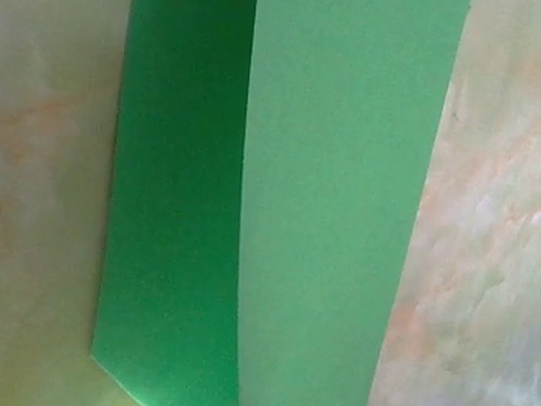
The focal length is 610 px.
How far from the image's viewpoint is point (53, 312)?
0.088m

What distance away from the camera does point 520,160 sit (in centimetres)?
22.6

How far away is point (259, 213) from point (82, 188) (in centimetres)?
2.7

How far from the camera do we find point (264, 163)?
0.092 metres

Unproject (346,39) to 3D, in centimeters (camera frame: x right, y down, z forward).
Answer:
(1.2, -2.6, 10.1)

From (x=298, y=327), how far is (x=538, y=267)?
0.708 feet

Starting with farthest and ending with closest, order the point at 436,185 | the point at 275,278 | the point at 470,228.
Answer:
the point at 470,228, the point at 436,185, the point at 275,278

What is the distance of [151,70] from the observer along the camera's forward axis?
8.2 centimetres

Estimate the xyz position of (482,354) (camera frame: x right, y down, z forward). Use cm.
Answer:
(9.1, 6.5, 26.5)

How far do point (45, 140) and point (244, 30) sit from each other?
0.097 feet

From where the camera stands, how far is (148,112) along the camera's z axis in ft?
0.273

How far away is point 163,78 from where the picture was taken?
0.081 m

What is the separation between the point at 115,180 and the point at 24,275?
0.061 ft

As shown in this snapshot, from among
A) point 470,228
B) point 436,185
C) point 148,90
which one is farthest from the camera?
point 470,228

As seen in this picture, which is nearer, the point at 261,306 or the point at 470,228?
the point at 261,306

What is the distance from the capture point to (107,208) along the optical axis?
0.296 ft

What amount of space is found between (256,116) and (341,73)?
0.076ft

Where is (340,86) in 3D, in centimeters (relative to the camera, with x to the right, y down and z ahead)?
(1.2, -1.9, 10.4)

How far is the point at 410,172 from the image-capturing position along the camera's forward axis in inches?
5.47

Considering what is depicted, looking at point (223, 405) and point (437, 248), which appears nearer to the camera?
point (223, 405)

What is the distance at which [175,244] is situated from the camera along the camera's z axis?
3.27 inches

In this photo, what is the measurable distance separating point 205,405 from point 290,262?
3.1 centimetres

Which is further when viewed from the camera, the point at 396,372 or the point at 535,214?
the point at 535,214
